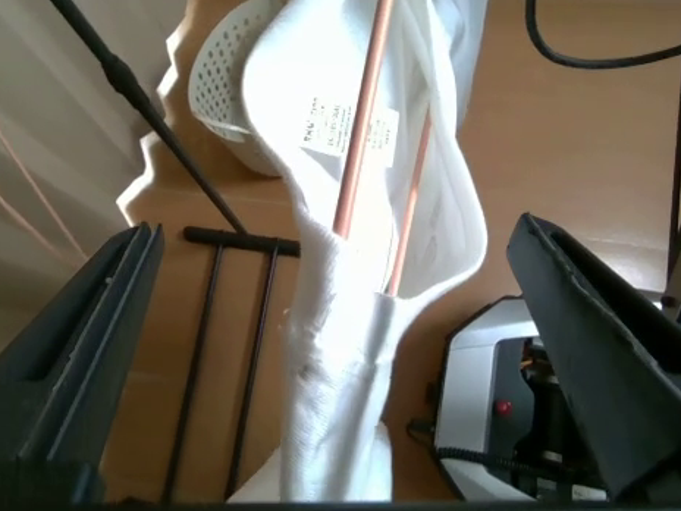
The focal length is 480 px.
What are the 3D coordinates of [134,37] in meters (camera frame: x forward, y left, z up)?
(1.324, 0.595, 0.631)

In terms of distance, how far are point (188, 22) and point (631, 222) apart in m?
1.526

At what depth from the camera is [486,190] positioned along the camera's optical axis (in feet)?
4.513

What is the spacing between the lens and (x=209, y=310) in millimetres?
1361

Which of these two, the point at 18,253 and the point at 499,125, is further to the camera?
the point at 499,125

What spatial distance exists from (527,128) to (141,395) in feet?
4.428

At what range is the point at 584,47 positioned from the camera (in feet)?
4.768

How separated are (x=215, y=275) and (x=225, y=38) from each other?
671 millimetres

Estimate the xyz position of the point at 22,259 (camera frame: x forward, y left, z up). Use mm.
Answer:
(1003, 710, -8)

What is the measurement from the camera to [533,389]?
3.603 feet

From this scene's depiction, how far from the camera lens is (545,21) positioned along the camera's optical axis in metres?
1.492

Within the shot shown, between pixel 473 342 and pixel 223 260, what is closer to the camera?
pixel 473 342

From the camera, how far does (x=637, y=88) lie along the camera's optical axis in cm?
141.3

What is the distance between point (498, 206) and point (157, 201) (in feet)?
3.354

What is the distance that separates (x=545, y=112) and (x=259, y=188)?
86.7 centimetres

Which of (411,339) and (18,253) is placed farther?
(411,339)

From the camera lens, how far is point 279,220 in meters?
1.426

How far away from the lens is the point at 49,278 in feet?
3.607

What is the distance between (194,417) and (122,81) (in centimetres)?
96.7

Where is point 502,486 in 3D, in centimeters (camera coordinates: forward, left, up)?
(94.8, -31.5, -45.1)

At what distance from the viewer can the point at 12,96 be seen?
914 millimetres
